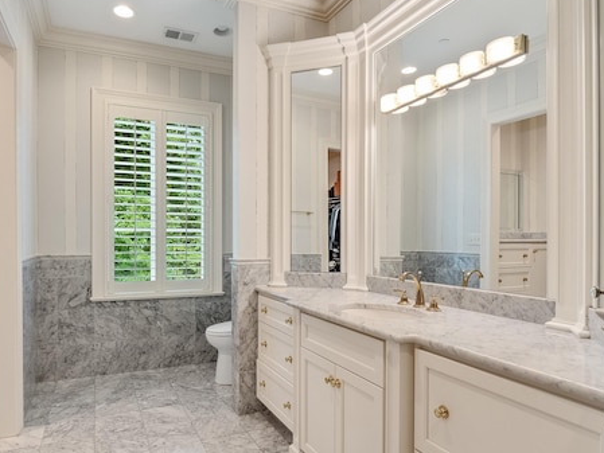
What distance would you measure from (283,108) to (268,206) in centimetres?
66

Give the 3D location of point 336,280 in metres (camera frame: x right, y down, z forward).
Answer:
(0.22, 0.36, 2.72)

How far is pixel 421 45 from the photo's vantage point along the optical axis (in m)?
2.31

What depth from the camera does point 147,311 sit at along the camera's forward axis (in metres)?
3.47

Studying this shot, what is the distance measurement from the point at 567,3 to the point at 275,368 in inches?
83.4

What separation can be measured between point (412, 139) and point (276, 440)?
189cm

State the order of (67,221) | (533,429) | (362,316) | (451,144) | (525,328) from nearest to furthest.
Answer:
(533,429)
(525,328)
(362,316)
(451,144)
(67,221)

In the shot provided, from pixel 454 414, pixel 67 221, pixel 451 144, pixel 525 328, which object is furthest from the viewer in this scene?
pixel 67 221

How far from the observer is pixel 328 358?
1792 mm

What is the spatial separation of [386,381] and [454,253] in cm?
89

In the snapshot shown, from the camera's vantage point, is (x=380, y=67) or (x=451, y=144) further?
(x=380, y=67)

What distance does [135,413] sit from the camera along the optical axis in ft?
8.52

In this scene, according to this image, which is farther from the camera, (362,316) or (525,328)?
(362,316)

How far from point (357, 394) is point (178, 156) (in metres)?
2.74

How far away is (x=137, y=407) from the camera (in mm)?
2680

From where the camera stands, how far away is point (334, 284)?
272cm

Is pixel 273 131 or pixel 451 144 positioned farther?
pixel 273 131

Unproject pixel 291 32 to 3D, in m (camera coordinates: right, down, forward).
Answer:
(-0.09, -1.37, 3.00)

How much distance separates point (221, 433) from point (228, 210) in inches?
80.2

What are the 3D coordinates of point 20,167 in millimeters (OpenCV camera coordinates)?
(-1709, -359, 2375)

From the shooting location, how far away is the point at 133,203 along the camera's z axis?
343cm

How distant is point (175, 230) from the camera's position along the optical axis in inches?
141

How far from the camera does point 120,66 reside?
3.47 m
